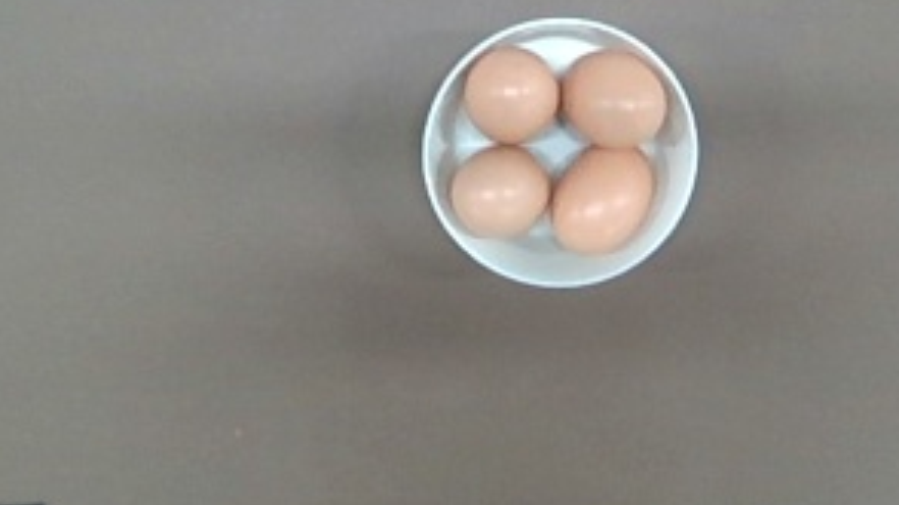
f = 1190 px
Suppose the topmost egg near (512,96) exactly fills one box and the white bowl near (530,258) exactly fills another. Which box holds the white bowl near (530,258), the smaller box or the bigger box?
the bigger box
Could the robot's hand less easily wrap fully around the white bowl near (530,258) than around the brown egg near (606,194)?
yes
